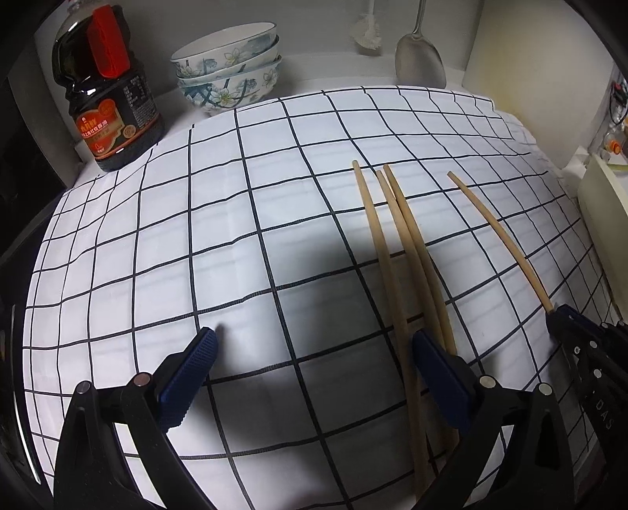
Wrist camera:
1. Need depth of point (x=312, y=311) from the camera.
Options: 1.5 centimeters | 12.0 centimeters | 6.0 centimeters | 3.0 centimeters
12.0 centimeters
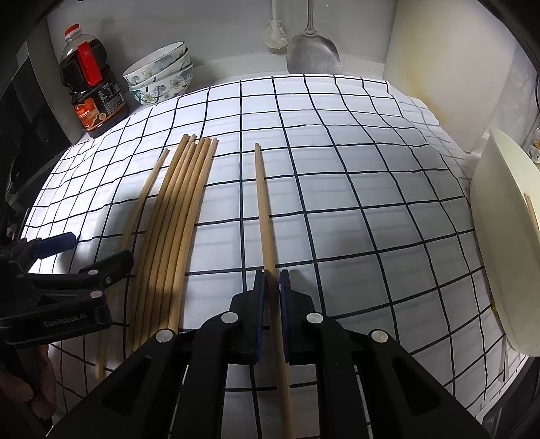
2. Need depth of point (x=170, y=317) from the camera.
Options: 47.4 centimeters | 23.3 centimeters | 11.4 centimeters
11.4 centimeters
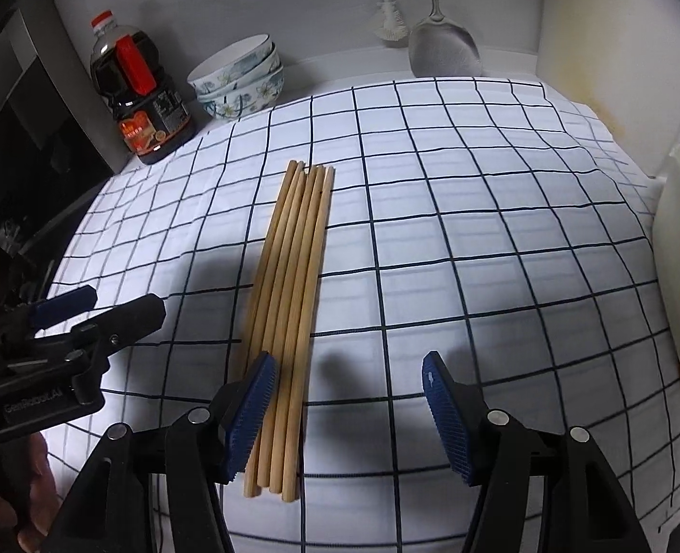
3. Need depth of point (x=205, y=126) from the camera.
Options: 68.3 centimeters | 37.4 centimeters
37.4 centimeters
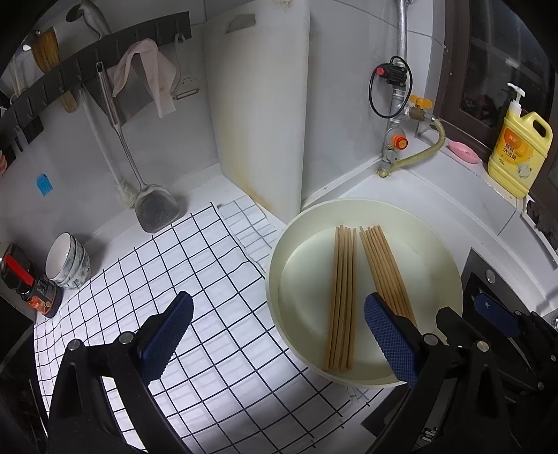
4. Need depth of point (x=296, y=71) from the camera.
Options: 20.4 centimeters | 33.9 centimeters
20.4 centimeters
